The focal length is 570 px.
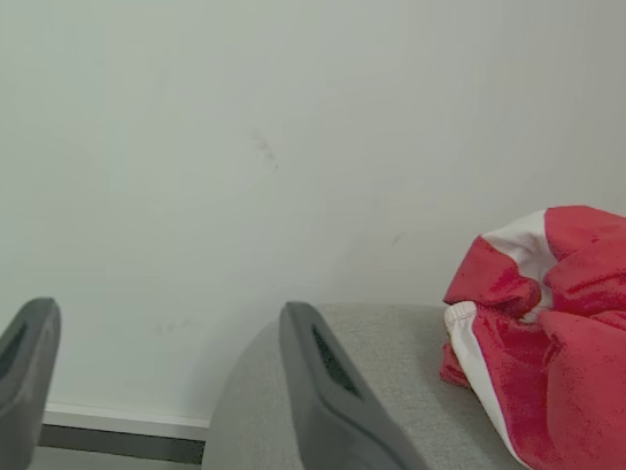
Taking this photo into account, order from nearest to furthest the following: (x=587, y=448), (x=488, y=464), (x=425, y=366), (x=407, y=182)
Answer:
(x=587, y=448)
(x=488, y=464)
(x=425, y=366)
(x=407, y=182)

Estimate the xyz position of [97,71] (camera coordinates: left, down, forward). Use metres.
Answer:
(0.203, -0.156, 0.512)

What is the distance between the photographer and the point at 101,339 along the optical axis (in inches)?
24.65

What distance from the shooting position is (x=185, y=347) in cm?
65.0

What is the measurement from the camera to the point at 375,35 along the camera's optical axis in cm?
55.2

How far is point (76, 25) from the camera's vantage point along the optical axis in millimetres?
494

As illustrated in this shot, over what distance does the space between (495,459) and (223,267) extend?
1.174ft

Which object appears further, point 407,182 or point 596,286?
point 407,182

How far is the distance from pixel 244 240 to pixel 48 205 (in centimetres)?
21.2

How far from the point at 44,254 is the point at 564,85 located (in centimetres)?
54.8

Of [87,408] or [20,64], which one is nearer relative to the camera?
[20,64]

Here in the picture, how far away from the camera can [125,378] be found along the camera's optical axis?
65.4 centimetres

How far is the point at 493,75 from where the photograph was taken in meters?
0.59

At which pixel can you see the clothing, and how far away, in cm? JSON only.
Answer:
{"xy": [615, 366], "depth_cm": 30.7}

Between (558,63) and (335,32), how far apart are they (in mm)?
213

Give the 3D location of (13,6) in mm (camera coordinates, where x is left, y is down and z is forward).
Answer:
(268, -210, 475)

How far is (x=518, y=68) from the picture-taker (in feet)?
1.93

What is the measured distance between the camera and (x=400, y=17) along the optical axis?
1.807 ft
